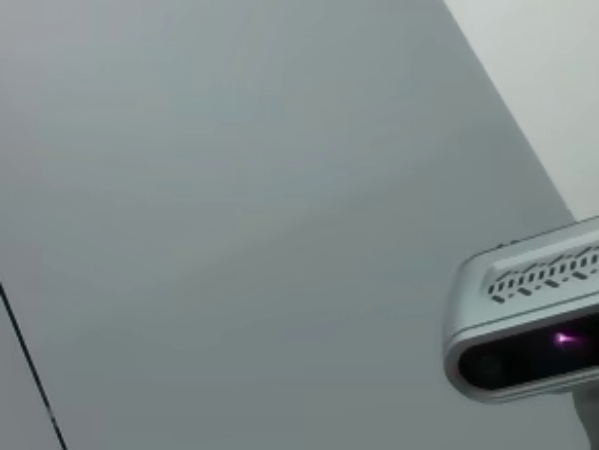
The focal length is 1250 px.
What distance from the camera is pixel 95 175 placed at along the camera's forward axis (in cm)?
101.2

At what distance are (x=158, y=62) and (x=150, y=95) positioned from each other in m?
0.028

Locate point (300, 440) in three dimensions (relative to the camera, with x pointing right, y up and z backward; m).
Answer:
(0.001, -0.159, -0.920)

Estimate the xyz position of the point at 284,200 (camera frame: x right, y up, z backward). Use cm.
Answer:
(-1.2, 1.9, -96.8)

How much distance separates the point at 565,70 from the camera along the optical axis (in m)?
2.902

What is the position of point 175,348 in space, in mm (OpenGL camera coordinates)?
(-95, -95, -961)

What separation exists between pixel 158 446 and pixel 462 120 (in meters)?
0.334

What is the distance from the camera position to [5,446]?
0.882 m

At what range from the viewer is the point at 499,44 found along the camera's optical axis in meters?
2.967

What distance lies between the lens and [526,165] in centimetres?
93.7

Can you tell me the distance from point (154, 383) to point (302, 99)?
0.248m

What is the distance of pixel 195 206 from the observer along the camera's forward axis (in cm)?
98.5

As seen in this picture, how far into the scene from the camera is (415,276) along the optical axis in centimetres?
93.1

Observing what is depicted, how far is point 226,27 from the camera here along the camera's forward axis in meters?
1.014

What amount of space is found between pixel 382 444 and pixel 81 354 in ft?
0.820

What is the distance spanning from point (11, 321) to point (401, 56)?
14.60 inches

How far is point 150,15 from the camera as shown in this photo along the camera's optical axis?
3.389 feet

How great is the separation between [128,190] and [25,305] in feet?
0.414
